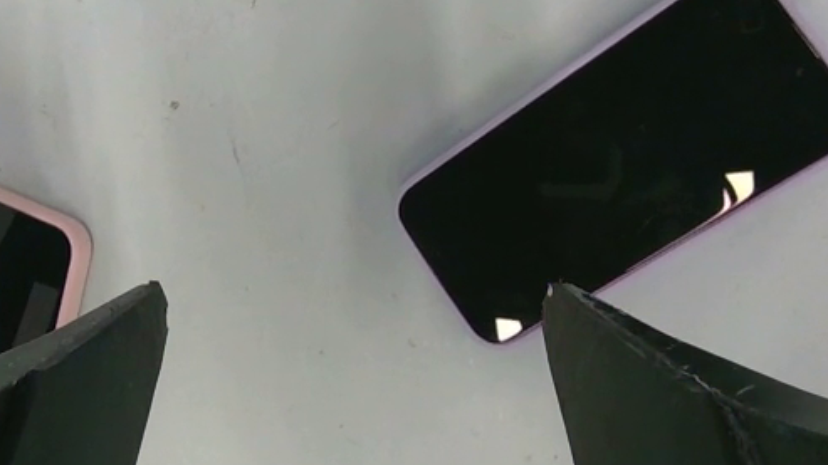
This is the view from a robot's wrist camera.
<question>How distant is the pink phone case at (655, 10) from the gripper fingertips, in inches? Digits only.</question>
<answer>6.0</answer>
